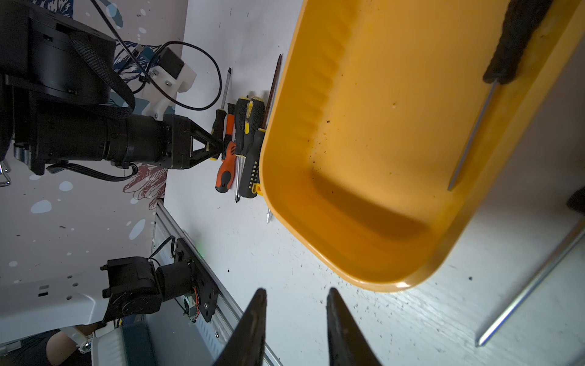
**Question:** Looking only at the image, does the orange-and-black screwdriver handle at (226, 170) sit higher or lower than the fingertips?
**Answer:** higher

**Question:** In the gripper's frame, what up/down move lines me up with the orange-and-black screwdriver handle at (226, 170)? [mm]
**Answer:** down 46 mm

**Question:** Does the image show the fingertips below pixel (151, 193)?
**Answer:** yes

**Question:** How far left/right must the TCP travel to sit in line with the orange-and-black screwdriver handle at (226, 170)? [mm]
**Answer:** left 109 mm

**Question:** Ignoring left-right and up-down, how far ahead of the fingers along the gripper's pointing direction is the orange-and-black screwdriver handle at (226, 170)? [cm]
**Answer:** around 24.0 cm

